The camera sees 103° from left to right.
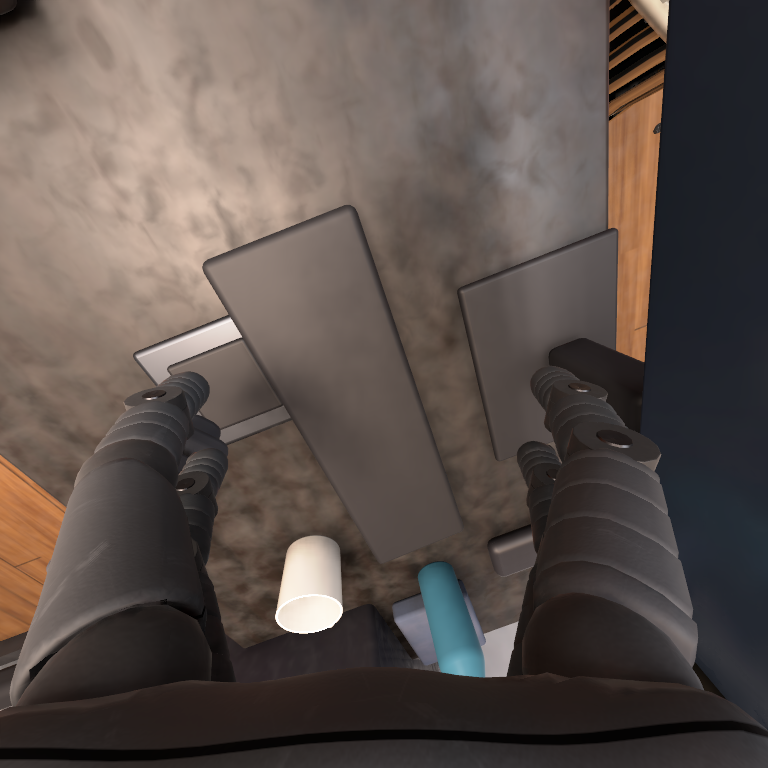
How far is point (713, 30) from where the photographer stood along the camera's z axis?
0.403ft

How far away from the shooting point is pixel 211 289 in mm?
298

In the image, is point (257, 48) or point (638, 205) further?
point (638, 205)

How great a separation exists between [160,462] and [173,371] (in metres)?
0.298

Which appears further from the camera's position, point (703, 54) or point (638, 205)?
point (638, 205)

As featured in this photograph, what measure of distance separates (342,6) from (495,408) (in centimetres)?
39.6

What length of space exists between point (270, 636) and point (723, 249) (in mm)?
771

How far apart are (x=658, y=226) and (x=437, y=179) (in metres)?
0.185

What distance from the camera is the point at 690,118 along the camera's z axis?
0.460 feet

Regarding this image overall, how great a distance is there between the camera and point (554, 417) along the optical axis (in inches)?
3.82

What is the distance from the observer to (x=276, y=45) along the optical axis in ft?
0.761

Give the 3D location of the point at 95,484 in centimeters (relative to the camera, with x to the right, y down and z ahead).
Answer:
(-5.6, 1.9, 5.9)

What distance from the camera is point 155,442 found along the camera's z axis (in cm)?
7.9

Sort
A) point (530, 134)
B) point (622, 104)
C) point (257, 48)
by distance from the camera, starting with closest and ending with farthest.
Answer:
point (257, 48) → point (530, 134) → point (622, 104)

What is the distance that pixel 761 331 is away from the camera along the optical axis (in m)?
0.144

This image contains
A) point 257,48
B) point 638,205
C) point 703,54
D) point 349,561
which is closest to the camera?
point 703,54

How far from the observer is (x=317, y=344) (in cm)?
31.6

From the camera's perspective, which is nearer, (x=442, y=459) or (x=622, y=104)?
(x=442, y=459)

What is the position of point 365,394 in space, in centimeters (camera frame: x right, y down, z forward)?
(-2.1, 1.2, 35.1)

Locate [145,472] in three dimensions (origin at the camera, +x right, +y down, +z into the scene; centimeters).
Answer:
(-5.0, 1.8, 6.4)

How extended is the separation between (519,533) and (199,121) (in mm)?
650

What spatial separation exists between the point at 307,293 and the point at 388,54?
19.7 cm

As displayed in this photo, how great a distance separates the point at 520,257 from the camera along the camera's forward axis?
32.8 centimetres
